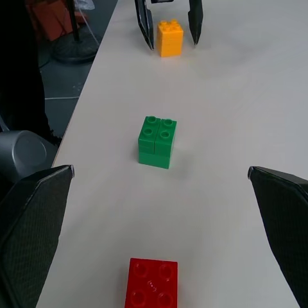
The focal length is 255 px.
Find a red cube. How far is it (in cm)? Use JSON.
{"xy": [152, 283], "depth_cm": 15.0}
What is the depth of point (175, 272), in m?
0.154
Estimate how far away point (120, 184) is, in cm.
23.4
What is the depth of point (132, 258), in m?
0.160
